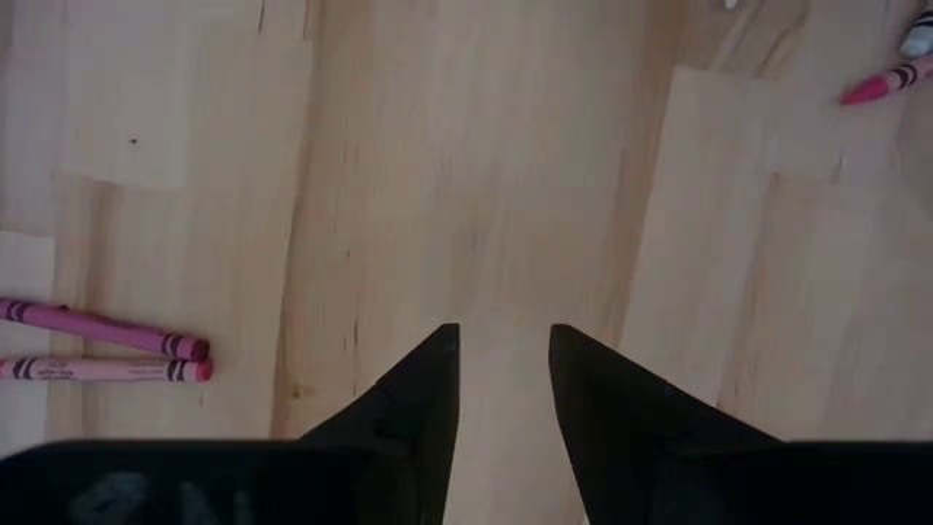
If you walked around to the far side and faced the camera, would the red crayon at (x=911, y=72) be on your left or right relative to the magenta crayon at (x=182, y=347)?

left

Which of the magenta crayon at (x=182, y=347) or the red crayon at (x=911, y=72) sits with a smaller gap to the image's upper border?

the red crayon

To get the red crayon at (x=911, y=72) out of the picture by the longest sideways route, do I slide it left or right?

left

